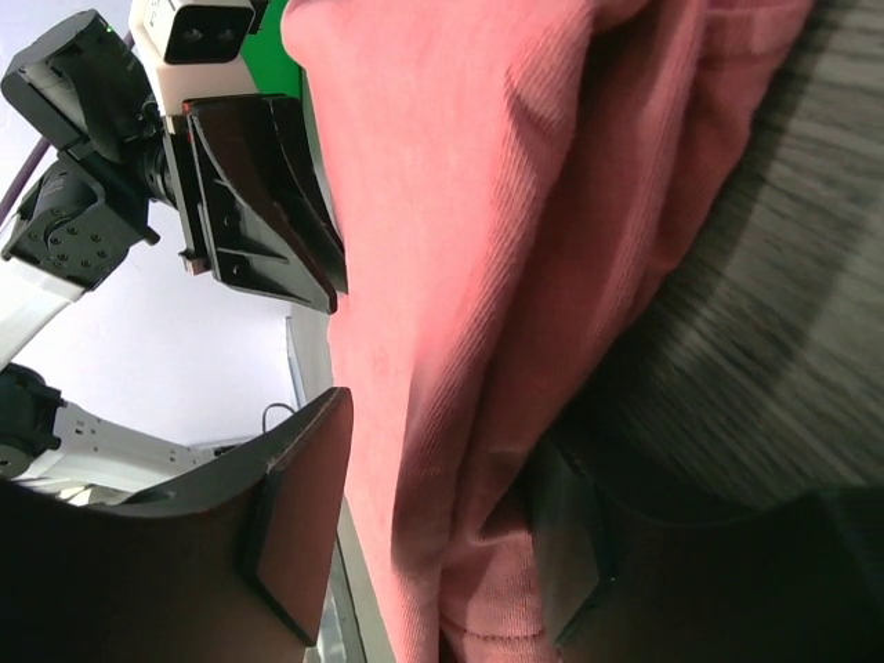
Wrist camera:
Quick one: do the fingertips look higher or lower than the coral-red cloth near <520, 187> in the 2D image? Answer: lower
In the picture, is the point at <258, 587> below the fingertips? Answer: yes
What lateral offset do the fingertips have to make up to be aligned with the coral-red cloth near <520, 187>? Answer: 1.5 cm right
